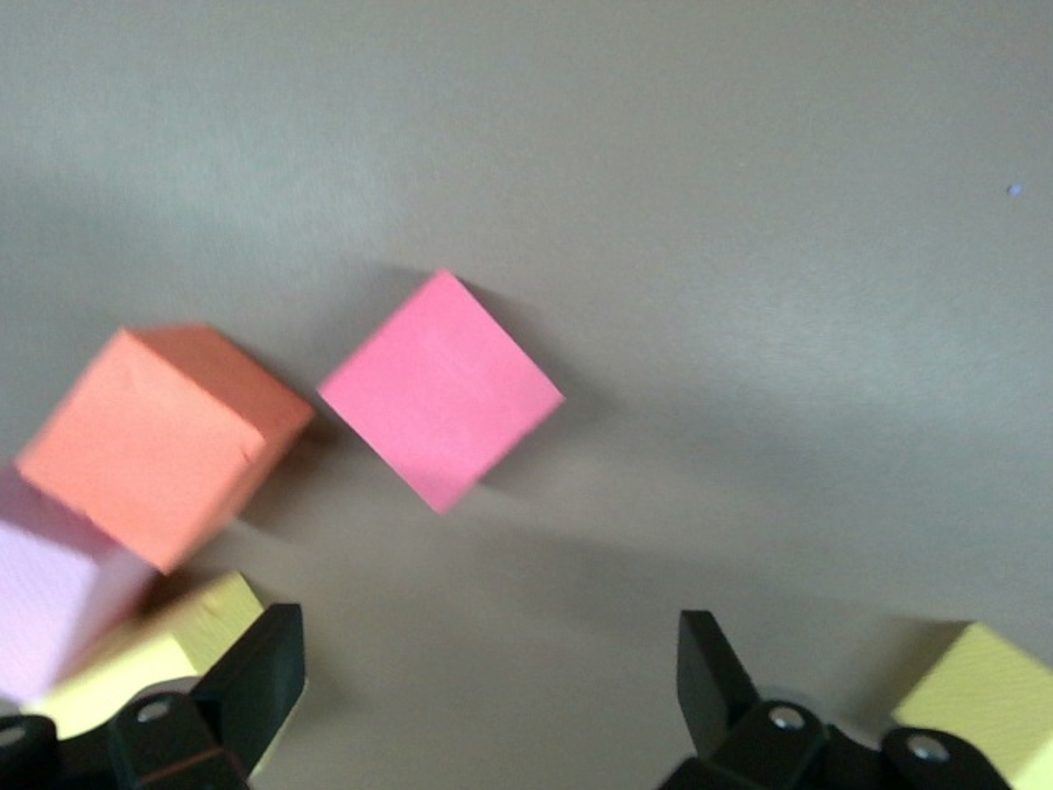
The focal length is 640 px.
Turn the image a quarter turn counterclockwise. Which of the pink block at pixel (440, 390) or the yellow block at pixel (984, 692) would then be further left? the pink block
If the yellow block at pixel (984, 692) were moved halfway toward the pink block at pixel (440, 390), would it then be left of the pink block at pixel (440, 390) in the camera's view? no
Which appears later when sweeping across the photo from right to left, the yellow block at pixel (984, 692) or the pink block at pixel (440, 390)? the pink block
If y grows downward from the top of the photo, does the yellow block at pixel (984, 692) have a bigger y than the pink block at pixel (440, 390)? yes
